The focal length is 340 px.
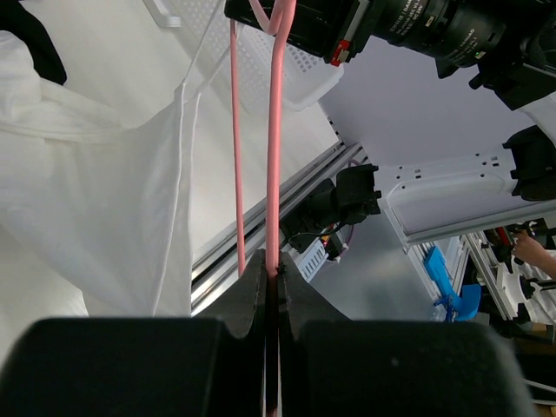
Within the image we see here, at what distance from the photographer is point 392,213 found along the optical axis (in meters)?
0.88

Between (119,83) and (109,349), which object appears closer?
(109,349)

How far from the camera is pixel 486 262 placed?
1.24m

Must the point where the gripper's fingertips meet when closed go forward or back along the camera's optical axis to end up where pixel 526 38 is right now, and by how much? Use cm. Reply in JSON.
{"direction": "forward", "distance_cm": 10.8}

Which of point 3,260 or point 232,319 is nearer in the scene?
point 232,319

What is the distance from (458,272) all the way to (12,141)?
3.773 feet

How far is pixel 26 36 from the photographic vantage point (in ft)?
1.19

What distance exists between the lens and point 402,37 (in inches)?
10.18

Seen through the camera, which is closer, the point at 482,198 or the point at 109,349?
the point at 109,349

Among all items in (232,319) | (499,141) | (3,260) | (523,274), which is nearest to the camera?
(232,319)

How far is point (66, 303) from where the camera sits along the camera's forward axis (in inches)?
13.46

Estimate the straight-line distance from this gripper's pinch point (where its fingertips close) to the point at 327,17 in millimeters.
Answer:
195

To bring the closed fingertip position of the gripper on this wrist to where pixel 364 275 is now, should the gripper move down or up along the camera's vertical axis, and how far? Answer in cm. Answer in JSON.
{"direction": "down", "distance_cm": 11.7}

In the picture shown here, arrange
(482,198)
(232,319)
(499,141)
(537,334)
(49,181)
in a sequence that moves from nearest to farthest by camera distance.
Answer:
(232,319), (49,181), (499,141), (482,198), (537,334)

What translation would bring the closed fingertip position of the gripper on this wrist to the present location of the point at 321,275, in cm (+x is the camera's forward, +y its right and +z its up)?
(47.4, 7.9, -9.9)

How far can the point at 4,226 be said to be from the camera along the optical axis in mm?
318

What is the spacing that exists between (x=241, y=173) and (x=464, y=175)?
33.9 cm

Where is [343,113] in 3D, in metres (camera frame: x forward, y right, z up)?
(0.869, 0.165, 0.253)

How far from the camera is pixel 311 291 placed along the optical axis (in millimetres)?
95

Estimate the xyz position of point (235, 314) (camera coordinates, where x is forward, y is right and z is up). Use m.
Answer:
(0.078, -0.010, -0.024)

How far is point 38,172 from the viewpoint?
35.5 centimetres

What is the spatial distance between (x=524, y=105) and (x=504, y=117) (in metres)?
0.46

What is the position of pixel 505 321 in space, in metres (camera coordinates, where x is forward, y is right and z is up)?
(1.348, 0.910, -0.444)

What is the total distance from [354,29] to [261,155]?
371 mm

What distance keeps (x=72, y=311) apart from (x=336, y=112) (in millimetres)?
737

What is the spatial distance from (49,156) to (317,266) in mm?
437

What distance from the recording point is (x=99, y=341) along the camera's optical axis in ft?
0.11
